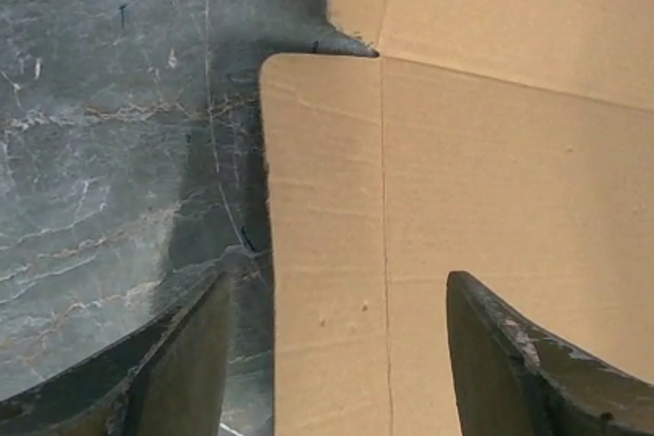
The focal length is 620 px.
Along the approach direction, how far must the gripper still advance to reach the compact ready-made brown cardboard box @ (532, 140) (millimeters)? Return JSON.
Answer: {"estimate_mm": 111}
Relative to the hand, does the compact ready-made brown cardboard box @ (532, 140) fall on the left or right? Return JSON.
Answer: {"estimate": "right"}
